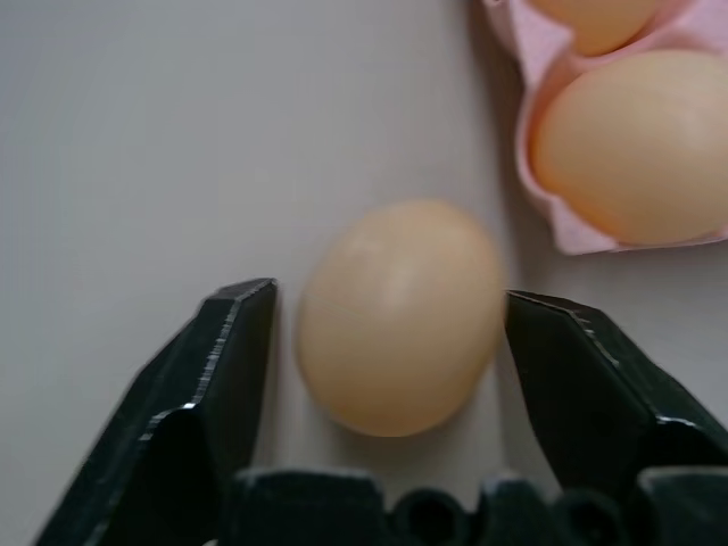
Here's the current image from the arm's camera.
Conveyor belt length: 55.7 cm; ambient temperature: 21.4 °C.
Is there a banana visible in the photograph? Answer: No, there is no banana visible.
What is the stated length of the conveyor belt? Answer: 55.7 cm
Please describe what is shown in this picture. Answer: A dark gripper is positioned around a light brown egg on a pale surface, with more eggs in a pink carton at the upper right.
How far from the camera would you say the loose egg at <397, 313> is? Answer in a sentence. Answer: The range from the camera to the loose egg at <397, 313> is 7.5 cm.
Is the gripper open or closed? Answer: It is open.
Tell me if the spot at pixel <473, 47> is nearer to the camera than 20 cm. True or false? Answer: True.
